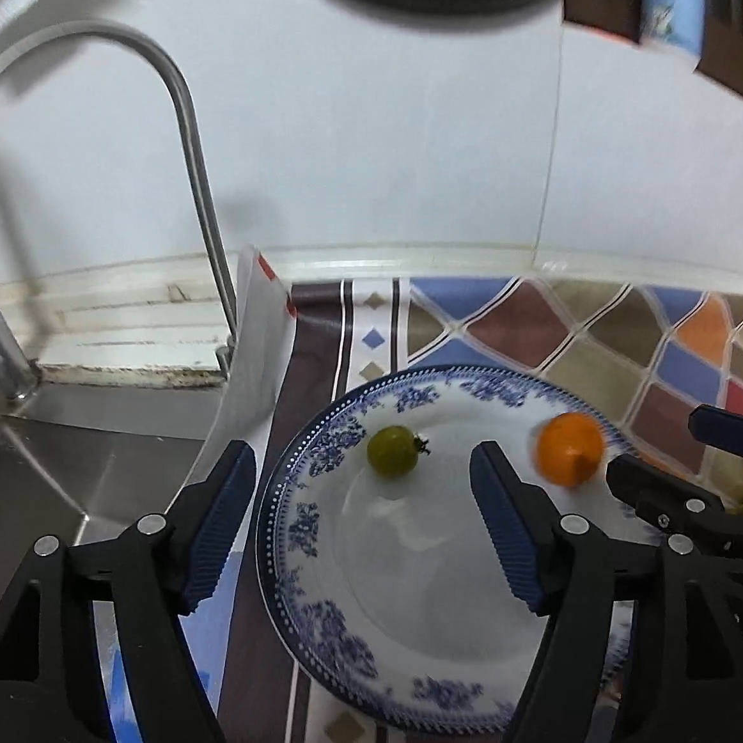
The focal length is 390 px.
Question: Taking depth into account, what's the distance between the tall tap at pixel (188,123) and the blue-and-white plate at pixel (323,443)?
Answer: 0.185 meters.

Question: With the gripper opened to 0.066 meters, will the small green fruit at pixel (393,451) fit between the fingers?
Answer: Yes.

Question: The steel sink at pixel (48,475) is how far from the camera?
Answer: 0.228 meters.

Question: closer one? the tall tap at pixel (188,123) / the blue-and-white plate at pixel (323,443)
Answer: The tall tap.

Question: Please tell me the depth of the orange at pixel (570,447) as seen from the camera.
Answer: 0.182 meters.

